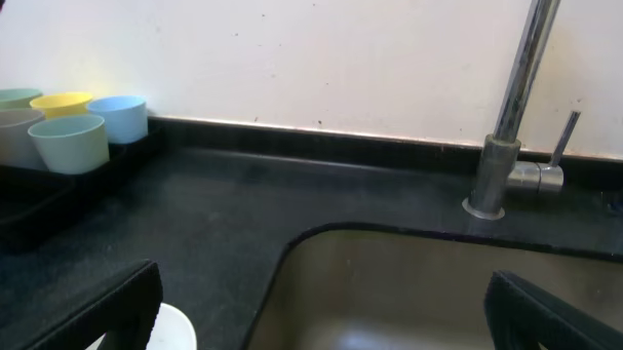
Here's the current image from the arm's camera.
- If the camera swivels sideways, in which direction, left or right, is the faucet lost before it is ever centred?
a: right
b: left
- b
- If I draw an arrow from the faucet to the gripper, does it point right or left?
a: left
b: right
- a
